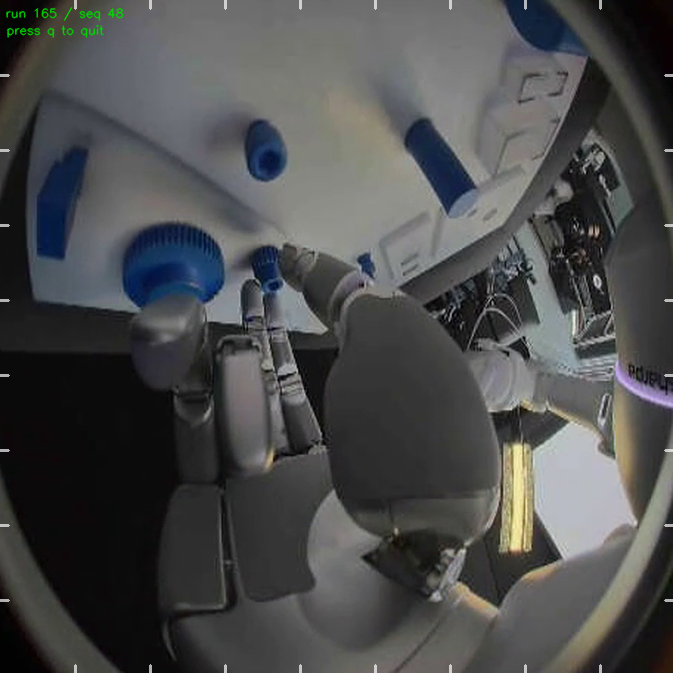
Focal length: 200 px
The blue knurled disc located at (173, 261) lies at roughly 7.7 centimeters from the camera.
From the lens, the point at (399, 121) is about 6.7 centimeters away.
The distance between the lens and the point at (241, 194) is 7.1 centimeters.
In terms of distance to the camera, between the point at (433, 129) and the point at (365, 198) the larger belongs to the point at (365, 198).
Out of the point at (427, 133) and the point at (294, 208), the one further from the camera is the point at (294, 208).
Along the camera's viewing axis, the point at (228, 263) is 11.4 centimeters out.
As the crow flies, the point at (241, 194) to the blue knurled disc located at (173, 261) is 4.7 centimeters.
